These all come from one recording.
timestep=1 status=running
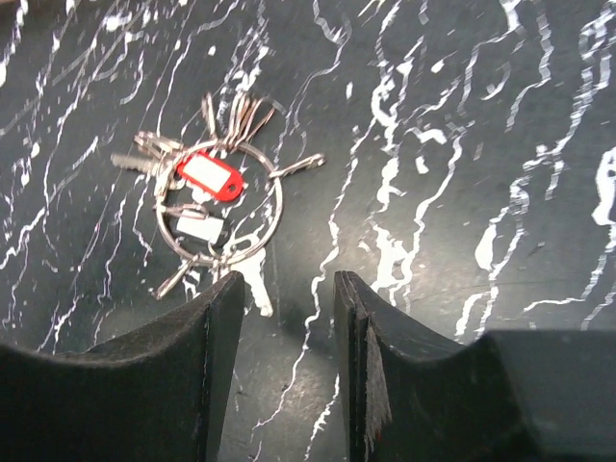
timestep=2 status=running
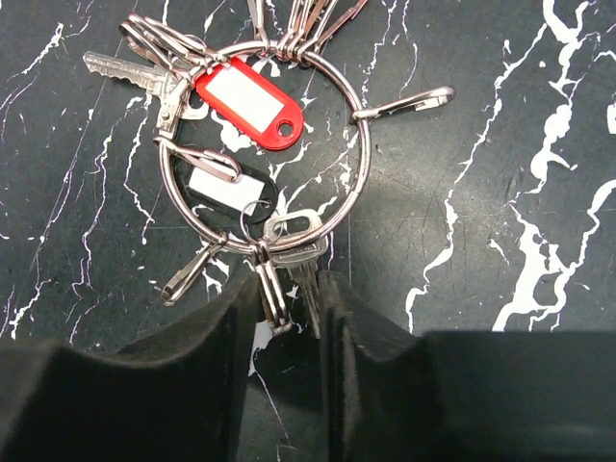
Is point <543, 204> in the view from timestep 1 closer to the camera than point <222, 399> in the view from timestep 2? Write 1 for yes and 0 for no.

0

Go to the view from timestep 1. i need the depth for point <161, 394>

67 mm

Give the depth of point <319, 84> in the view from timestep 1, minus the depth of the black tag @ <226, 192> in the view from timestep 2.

99 mm

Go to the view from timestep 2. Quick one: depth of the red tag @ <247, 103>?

150 mm

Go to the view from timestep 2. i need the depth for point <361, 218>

150 mm

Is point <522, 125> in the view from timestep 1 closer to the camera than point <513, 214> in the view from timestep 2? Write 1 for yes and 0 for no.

0

